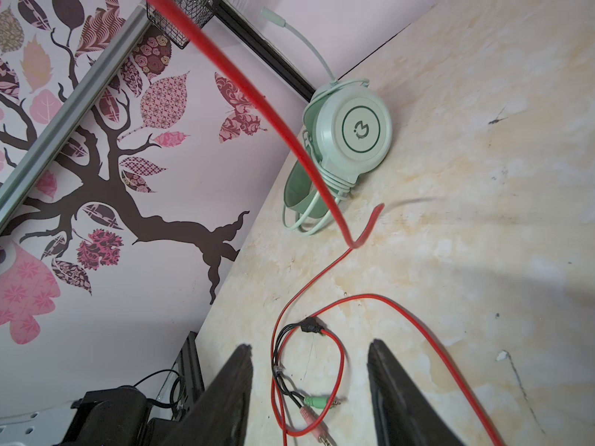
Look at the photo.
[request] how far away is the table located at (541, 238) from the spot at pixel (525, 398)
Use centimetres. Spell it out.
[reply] nine centimetres
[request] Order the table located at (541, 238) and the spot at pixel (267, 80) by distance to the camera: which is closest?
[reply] the table located at (541, 238)
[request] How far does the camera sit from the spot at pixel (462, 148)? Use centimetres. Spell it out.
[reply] twenty-three centimetres
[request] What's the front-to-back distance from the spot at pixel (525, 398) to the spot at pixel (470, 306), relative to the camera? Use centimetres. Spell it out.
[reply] four centimetres
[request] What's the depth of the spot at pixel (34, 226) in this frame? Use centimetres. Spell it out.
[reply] fifty-four centimetres
